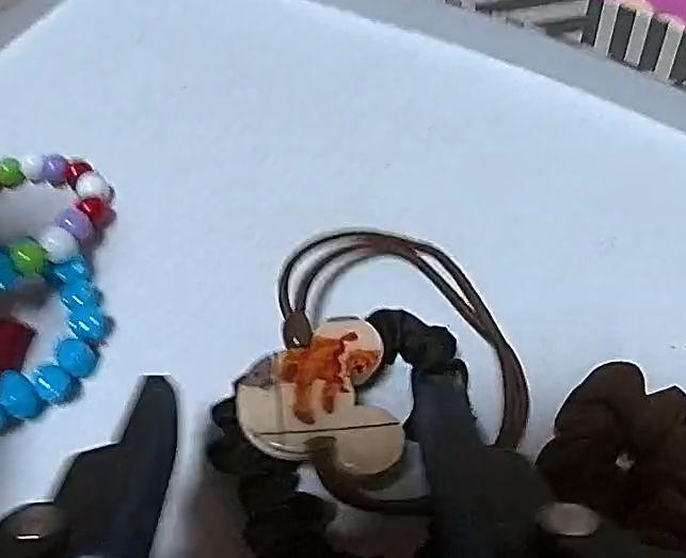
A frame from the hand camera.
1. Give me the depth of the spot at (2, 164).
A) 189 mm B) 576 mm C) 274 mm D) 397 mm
A)
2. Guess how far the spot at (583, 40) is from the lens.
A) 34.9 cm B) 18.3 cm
B)
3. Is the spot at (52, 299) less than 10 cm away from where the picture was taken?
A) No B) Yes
A)
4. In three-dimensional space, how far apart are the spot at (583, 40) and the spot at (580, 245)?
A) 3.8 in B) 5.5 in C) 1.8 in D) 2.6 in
D)
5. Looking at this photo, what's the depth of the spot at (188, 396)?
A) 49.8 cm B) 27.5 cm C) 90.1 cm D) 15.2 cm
D)
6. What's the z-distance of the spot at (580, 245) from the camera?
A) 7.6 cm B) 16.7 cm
B)
